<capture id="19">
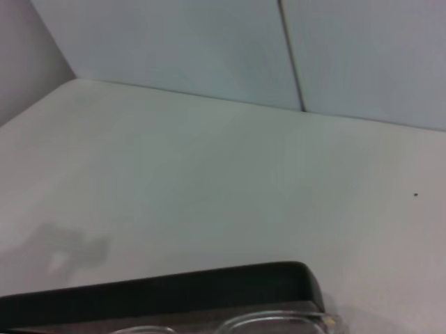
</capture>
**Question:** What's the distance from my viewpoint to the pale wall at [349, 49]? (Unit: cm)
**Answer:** approx. 32.3 cm

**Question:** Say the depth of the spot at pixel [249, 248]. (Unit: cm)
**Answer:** approx. 29.2 cm

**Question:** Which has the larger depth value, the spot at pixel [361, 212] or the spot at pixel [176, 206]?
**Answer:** the spot at pixel [176, 206]

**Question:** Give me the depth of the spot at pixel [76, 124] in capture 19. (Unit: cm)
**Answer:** approx. 53.2 cm

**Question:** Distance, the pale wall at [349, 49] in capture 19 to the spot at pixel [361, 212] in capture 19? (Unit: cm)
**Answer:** approx. 12.6 cm

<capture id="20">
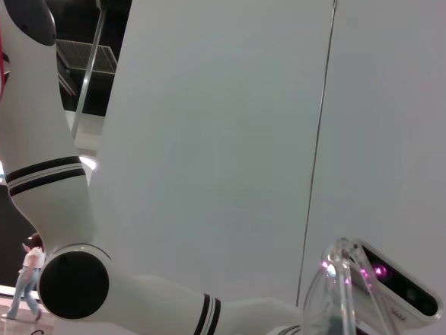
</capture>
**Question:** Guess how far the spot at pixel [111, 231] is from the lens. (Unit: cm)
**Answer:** approx. 78.0 cm

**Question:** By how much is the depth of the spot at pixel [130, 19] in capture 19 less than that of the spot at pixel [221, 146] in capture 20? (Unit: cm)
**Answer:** 36.9 cm

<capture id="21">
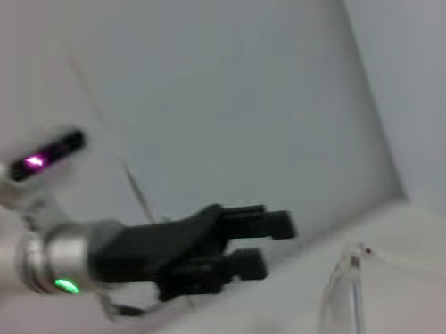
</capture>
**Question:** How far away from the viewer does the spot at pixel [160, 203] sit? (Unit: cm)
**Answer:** approx. 72.5 cm

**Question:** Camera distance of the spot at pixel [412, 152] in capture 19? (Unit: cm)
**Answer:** approx. 31.9 cm

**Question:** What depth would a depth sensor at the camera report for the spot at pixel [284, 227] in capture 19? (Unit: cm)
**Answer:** approx. 29.8 cm

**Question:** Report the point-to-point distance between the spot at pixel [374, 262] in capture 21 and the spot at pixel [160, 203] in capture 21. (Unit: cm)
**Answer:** approx. 28.6 cm

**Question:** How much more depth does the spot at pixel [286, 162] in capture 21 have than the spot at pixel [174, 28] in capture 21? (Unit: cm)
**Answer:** approx. 10.4 cm

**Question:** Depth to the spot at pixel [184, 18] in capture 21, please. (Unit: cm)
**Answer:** approx. 66.9 cm

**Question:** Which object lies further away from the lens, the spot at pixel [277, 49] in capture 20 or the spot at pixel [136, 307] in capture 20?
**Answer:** the spot at pixel [277, 49] in capture 20

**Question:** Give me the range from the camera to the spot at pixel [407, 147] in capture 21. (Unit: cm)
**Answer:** approx. 75.4 cm

